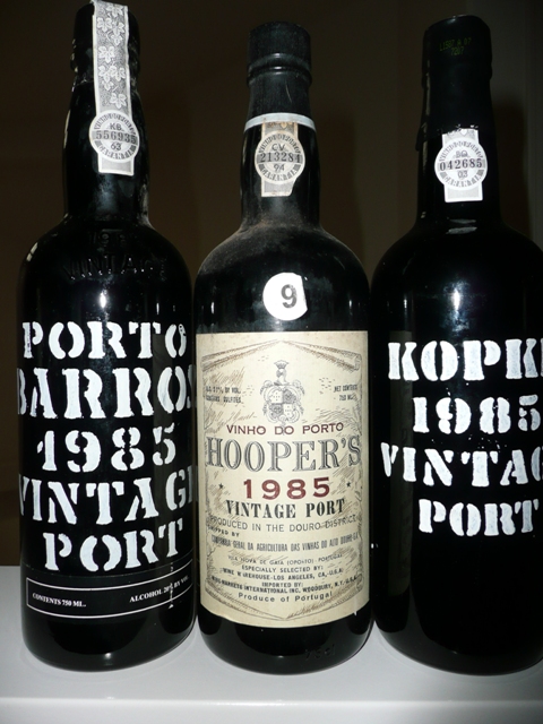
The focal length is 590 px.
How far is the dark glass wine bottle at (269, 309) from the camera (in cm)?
27.0
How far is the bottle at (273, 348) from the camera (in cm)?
27.0
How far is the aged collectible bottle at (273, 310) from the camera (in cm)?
27.0
